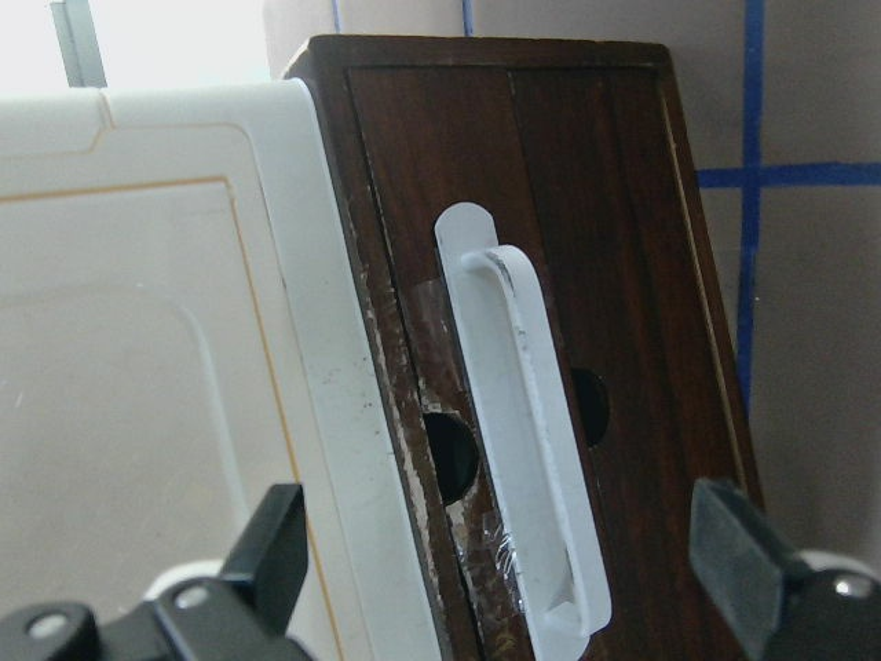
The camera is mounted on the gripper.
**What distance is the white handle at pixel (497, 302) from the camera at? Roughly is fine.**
The estimated depth of the white handle at pixel (497, 302) from the camera is 10 inches.

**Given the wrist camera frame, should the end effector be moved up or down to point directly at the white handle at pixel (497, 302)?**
For pointing at the white handle at pixel (497, 302), the required shift in the wrist image is up.

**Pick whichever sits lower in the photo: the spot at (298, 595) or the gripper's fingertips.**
The spot at (298, 595) is lower in the photo.

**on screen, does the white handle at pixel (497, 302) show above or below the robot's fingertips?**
In the 2D image, the white handle at pixel (497, 302) is above the robot's fingertips.

